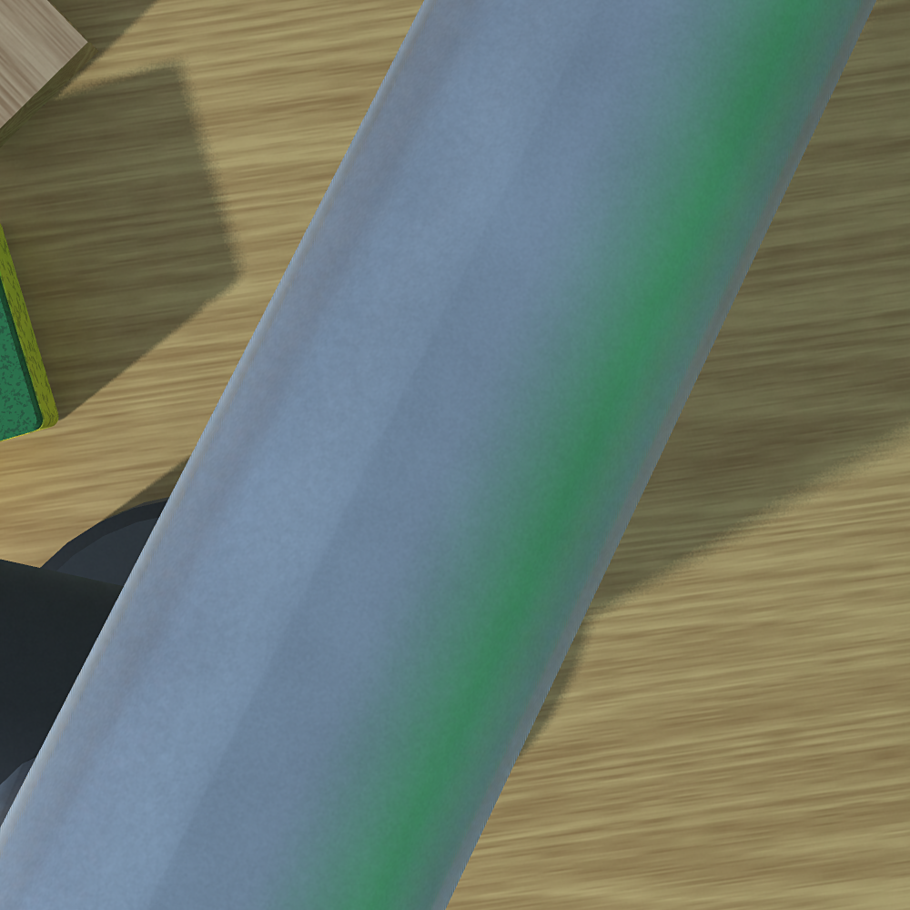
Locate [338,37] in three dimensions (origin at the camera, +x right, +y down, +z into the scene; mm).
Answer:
(-34, -123, 819)

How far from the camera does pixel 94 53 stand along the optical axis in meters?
0.82

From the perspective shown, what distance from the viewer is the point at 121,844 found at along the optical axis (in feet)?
1.42

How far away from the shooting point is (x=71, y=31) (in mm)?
794

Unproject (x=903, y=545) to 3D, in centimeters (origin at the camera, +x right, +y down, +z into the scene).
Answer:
(13.3, 2.7, 82.5)

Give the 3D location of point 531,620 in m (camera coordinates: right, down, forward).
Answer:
(0.013, 0.027, 0.455)

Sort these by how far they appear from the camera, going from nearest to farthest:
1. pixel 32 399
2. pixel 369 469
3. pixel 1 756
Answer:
pixel 369 469
pixel 1 756
pixel 32 399

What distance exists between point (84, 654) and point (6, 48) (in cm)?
24.2

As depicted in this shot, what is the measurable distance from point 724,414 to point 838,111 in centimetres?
9.5

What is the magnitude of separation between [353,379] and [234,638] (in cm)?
4.6

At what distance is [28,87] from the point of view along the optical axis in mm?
795

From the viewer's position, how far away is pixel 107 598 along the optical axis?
640mm

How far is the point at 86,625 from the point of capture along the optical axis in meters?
0.63

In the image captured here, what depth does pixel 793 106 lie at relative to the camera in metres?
0.48

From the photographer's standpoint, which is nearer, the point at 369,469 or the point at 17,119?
the point at 369,469

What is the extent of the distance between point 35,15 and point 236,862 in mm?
418

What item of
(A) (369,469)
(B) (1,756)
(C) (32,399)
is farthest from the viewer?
(C) (32,399)

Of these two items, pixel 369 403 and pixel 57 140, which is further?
pixel 57 140

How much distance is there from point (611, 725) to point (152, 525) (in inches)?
5.93

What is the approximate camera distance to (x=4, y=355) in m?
0.78

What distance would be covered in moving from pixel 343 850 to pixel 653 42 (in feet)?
0.47

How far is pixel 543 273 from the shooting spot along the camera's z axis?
452mm

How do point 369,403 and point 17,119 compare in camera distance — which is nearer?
point 369,403
